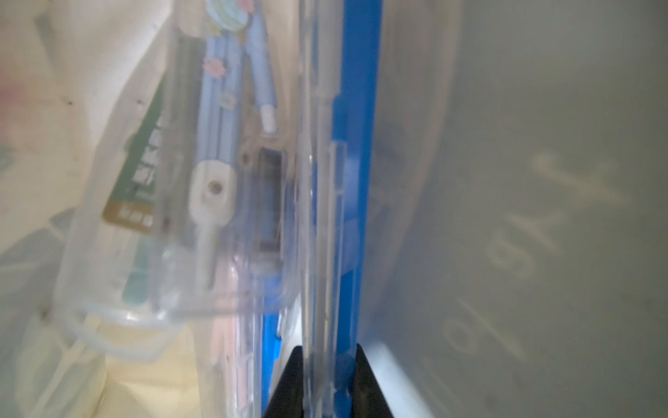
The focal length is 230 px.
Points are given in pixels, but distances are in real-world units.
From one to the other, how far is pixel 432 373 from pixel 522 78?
12.1cm

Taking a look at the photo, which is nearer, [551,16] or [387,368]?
[551,16]

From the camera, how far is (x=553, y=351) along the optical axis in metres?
0.084

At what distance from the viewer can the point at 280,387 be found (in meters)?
0.070

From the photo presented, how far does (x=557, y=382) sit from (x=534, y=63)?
0.341 ft

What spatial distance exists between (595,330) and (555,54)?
0.274 ft

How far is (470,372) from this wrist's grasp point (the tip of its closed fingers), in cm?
6.6

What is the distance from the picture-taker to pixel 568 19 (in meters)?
0.071

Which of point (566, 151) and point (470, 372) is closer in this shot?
point (566, 151)

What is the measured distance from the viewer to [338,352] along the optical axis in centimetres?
6.9

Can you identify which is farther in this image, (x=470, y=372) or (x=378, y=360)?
(x=378, y=360)

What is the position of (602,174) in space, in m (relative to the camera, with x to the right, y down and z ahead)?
(0.084, -0.013, 0.071)

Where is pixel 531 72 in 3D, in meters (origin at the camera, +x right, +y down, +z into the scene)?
(0.068, -0.045, 0.077)

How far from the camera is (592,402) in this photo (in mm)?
79

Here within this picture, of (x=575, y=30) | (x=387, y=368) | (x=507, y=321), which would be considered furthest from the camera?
(x=387, y=368)

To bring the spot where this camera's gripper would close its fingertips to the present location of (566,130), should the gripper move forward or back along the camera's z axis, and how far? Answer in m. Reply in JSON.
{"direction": "back", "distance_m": 0.021}

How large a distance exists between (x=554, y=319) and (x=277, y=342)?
0.387 feet

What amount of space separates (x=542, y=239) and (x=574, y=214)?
1.1cm

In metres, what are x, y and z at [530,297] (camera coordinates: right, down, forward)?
(0.077, 0.027, 0.087)

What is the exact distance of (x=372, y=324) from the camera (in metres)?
0.136

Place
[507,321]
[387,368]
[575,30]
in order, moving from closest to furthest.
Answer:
[575,30]
[507,321]
[387,368]

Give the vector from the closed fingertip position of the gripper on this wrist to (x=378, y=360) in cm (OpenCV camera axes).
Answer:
(3.1, 2.5, 4.0)

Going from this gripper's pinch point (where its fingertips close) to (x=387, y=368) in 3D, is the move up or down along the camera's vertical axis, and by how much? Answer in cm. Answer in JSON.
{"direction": "down", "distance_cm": 2.8}

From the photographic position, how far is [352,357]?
0.235 ft

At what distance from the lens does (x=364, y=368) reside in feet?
0.253

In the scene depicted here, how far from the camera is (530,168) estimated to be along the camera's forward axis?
0.266ft

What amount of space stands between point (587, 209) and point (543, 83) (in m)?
0.040
